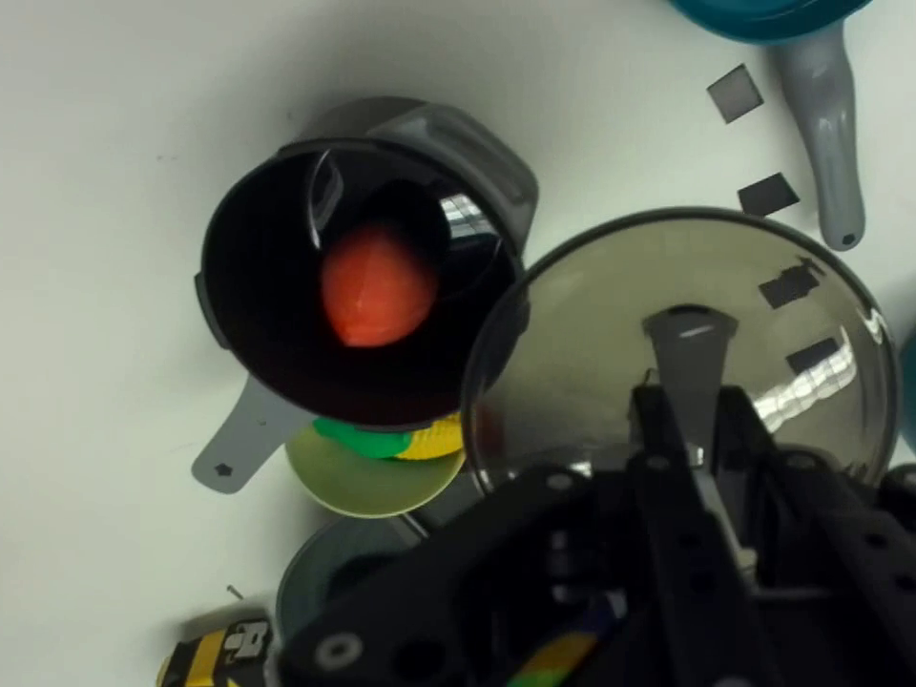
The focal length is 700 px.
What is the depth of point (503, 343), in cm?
17.7
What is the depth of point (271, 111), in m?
0.295
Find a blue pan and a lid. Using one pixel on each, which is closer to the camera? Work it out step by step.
Blue pan: at (817, 79), depth ~ 28.1 cm
Lid: at (690, 299), depth ~ 17.4 cm
Comparison: 17.4 < 28.1
Closer to the camera: lid
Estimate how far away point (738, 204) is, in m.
0.332
